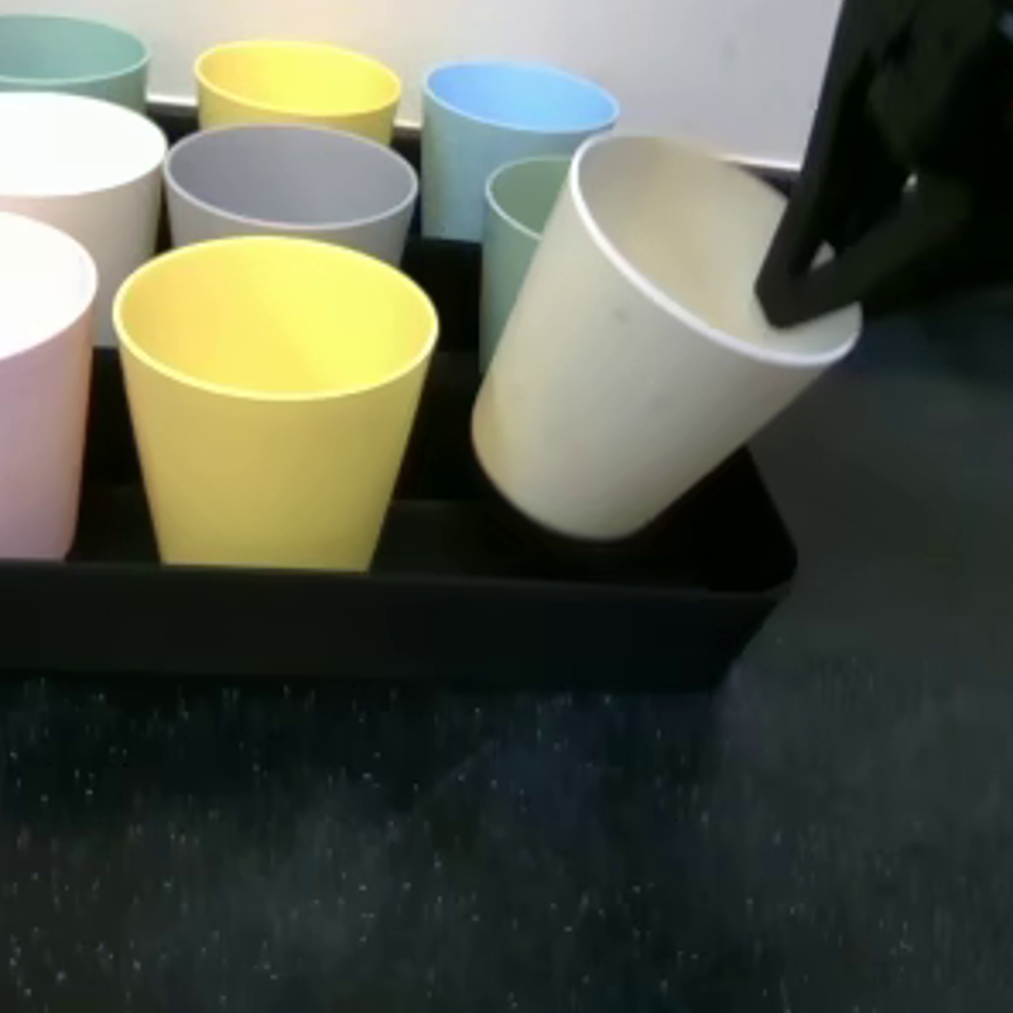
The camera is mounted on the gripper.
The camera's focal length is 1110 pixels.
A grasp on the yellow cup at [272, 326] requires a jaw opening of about 2.6 inches.
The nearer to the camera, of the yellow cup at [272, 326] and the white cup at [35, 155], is the yellow cup.
